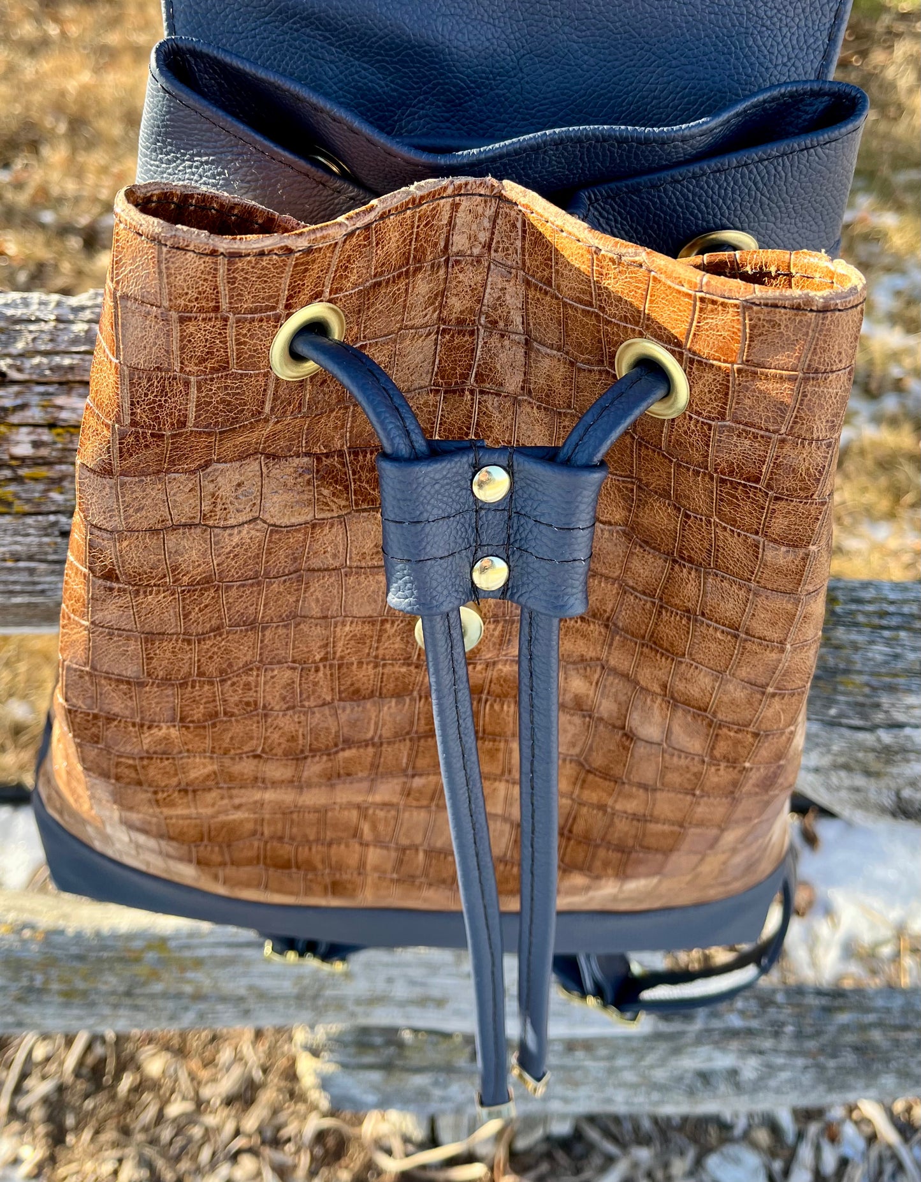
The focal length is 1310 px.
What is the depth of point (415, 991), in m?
0.646
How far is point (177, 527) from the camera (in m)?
0.397
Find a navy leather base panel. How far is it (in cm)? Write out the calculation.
Location: (398, 922)
Edge pixels: (55, 881), (758, 934)
Apparent span = sqrt((758 - 55)**2 + (934 - 881)**2) = 705 px
Physical span ~ 27.4 cm
Distance from the camera = focal length * physical span / apparent span = 1310 * 27.4 / 705 = 50.9 cm
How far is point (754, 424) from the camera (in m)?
0.369
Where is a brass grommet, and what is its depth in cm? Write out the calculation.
Location: (718, 242)
Edge pixels: (678, 252), (756, 238)
Apparent span = sqrt((756 - 678)**2 + (252 - 238)**2) = 79 px
Physical span ~ 2.6 cm
Distance from the camera = focal length * physical span / apparent span = 1310 * 2.6 / 79 = 43.1 cm
